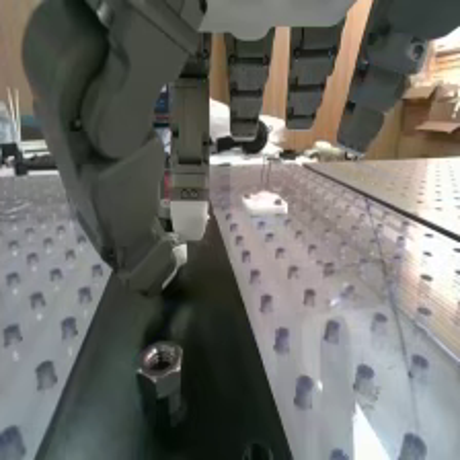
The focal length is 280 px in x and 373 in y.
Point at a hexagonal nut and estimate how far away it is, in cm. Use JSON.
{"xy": [161, 362], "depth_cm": 8.6}
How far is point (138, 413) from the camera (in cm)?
8.5
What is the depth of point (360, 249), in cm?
20.3
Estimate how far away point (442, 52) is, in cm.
286.0
